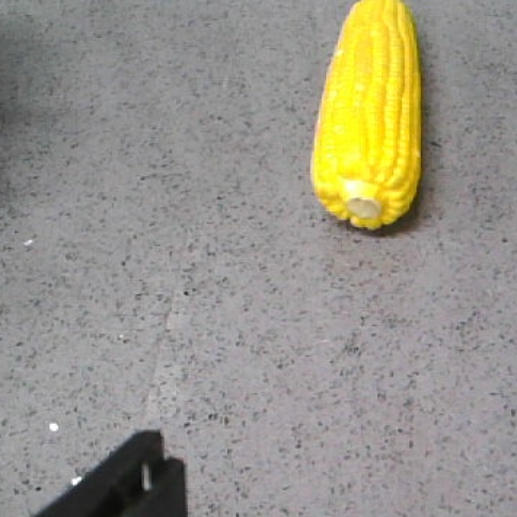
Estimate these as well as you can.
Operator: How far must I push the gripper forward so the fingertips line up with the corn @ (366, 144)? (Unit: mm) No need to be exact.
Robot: About 228 millimeters.
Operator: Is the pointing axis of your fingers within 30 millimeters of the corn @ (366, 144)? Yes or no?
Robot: Yes.
